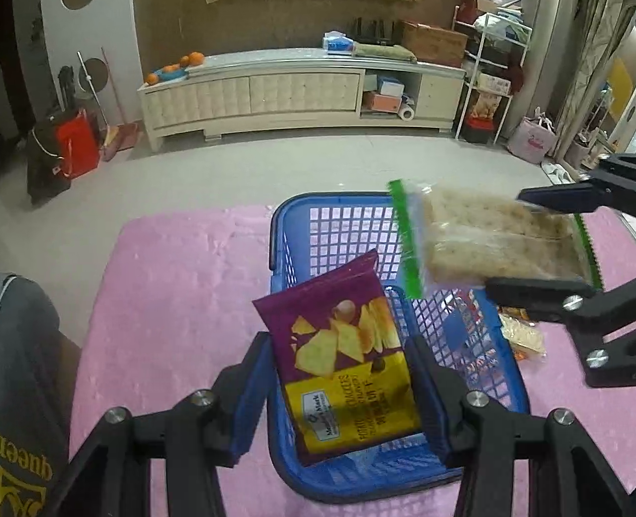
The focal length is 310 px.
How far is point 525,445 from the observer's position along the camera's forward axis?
0.186 feet

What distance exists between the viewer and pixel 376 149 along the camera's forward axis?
1403mm

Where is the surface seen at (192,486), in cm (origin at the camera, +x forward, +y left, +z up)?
(4.7, 2.7, -4.7)

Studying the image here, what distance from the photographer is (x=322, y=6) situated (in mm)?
1228

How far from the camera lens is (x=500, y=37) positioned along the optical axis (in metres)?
1.060

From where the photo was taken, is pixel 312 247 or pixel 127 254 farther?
pixel 127 254

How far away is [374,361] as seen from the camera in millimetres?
99

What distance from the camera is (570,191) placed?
124 mm

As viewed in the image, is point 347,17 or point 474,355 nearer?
point 474,355

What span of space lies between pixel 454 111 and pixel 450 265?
171.3 cm

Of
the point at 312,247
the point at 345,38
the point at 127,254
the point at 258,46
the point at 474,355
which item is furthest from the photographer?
the point at 258,46

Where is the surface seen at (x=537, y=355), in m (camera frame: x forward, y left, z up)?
(0.287, -0.262, -0.117)

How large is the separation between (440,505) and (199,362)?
28.6 centimetres

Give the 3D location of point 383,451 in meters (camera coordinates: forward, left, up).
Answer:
(0.242, -0.059, -0.180)

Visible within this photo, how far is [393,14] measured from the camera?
127.2cm

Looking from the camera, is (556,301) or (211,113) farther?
(211,113)

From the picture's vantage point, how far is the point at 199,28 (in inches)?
48.25

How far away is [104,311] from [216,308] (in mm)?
167

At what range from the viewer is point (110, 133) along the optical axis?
55.09 inches

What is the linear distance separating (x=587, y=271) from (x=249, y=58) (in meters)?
1.515

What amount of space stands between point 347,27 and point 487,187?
1139 millimetres

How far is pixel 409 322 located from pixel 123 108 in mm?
1951

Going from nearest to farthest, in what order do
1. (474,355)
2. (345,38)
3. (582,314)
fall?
(582,314)
(474,355)
(345,38)
